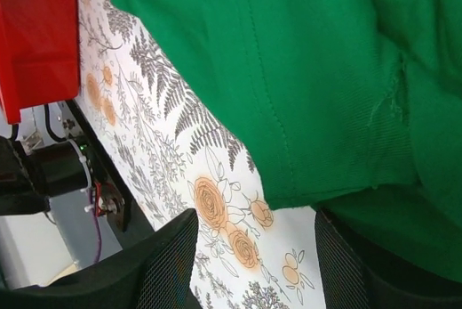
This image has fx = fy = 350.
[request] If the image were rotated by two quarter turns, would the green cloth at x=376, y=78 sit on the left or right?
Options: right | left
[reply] left
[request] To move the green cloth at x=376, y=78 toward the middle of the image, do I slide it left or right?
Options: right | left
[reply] left
